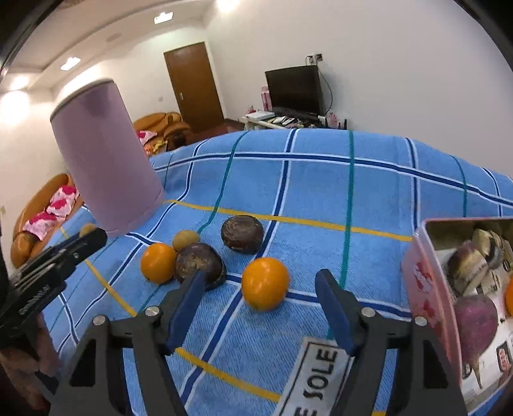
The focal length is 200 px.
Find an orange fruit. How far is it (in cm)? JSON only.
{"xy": [266, 279], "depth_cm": 12.9}
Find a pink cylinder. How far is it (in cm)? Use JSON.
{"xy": [118, 184], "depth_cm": 22.2}
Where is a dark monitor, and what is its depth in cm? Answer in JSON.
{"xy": [294, 88], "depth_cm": 147.0}
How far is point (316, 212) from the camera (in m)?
0.202
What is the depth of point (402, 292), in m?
0.122
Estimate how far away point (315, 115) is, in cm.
141.8
